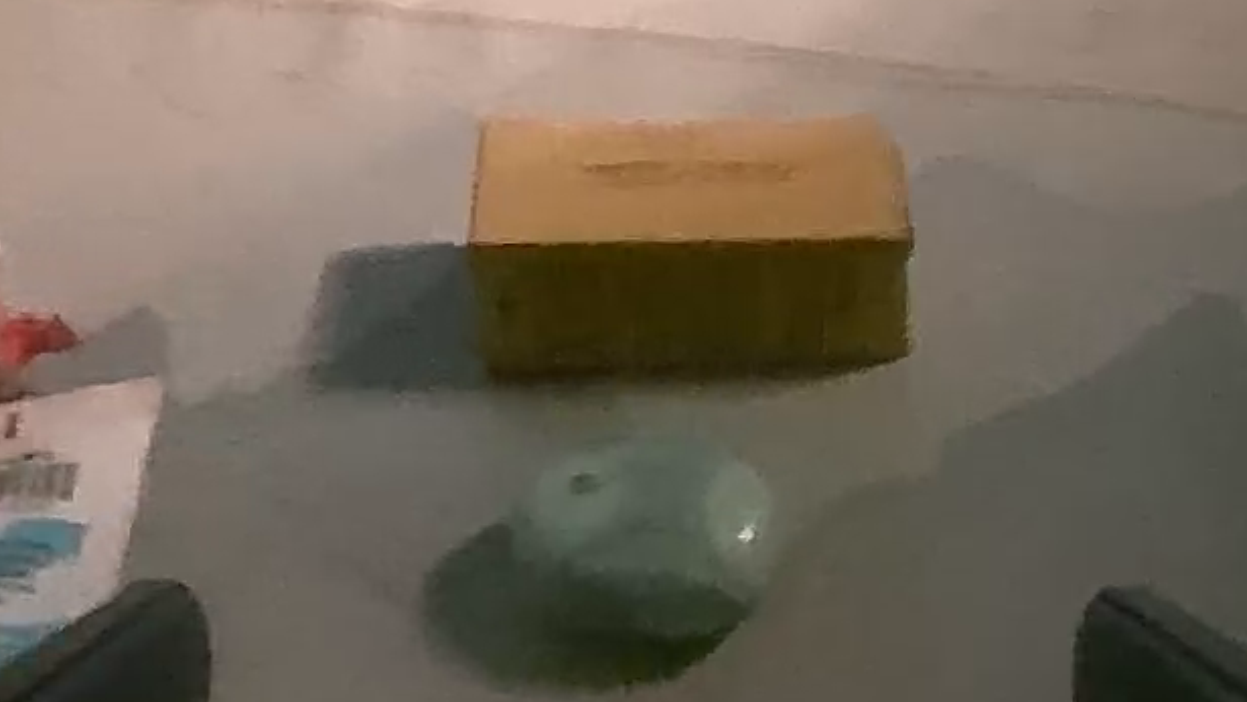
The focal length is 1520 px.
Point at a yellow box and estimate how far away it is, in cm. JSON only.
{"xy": [698, 242], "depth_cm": 23.3}
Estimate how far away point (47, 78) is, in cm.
31.3
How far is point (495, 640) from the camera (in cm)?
22.0
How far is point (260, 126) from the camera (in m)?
0.30
